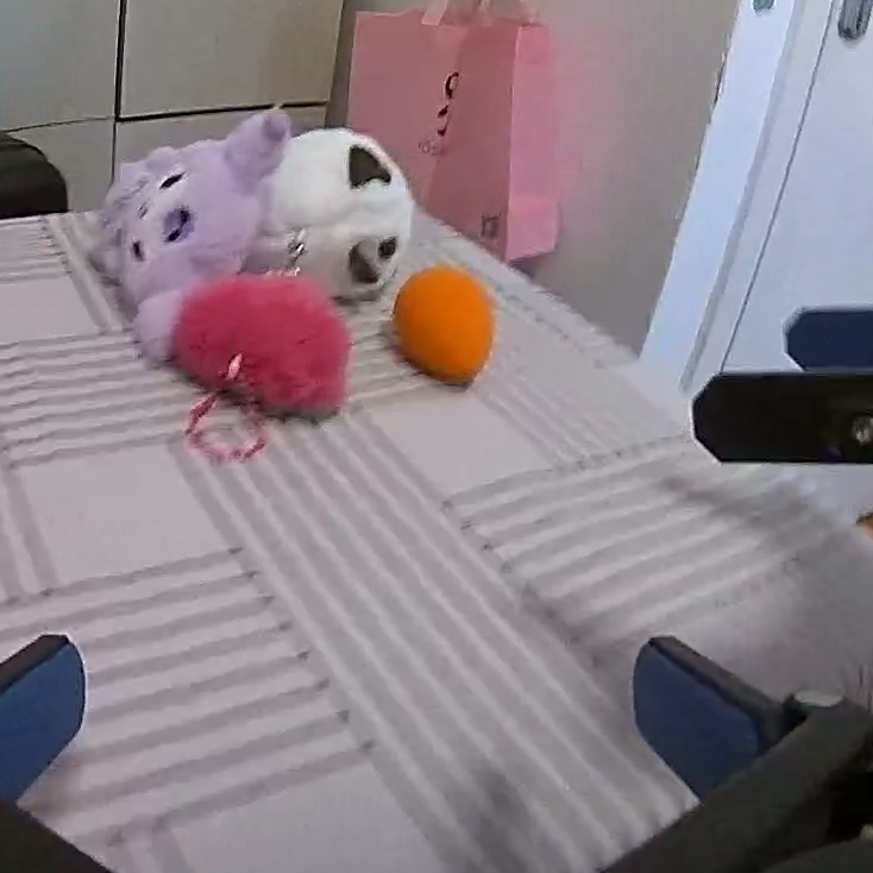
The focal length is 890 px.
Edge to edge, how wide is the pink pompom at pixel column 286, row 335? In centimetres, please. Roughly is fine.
Approximately 6 cm.

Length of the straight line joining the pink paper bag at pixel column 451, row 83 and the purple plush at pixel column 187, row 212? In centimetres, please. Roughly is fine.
The distance is about 73 cm.

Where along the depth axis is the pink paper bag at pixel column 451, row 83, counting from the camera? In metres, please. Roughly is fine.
Approximately 0.97 m.

